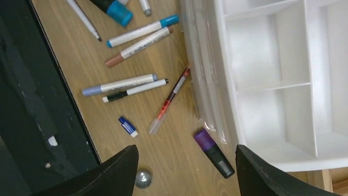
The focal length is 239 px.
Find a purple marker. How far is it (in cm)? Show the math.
Pixel: (213, 153)
Edges: (197, 130), (231, 176)
Span in the image = √((231 − 197)² + (176 − 130)²) = 57 px
Actual span ≈ 10.9 cm
Distance = focal length × actual span ÷ span in the image = 239 × 10.9 ÷ 57 = 45.7 cm
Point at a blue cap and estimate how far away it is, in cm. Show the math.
Pixel: (128, 126)
Edges: (119, 117), (136, 135)
Span in the image = √((136 − 119)² + (135 − 117)²) = 25 px
Actual span ≈ 4.1 cm
Distance = focal length × actual span ÷ span in the image = 239 × 4.1 ÷ 25 = 39.2 cm
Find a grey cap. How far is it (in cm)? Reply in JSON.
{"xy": [144, 179], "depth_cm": 42.0}
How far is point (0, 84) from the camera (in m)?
0.372
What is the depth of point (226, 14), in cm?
18.8
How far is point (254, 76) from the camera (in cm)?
22.0
